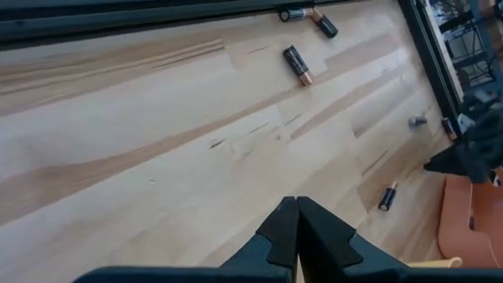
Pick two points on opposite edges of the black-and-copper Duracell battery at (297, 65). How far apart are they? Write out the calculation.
True size ≈ 4.7 cm
Edge pixels: (287, 49), (309, 84)
Size in pixels = sqrt((309 - 287)^2 + (84 - 49)^2) = 41 px
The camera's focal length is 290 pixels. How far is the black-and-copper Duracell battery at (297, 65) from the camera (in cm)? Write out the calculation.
Depth = focal length * true size / size in pixels = 290 * 4.7 / 41 = 33.2 cm
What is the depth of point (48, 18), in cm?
17.7
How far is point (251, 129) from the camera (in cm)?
27.9
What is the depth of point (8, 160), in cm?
16.4
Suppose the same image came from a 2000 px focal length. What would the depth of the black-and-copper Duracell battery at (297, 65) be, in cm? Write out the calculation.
Depth = focal length * true size / size in pixels = 2000 * 4.7 / 41 = 229.3 cm
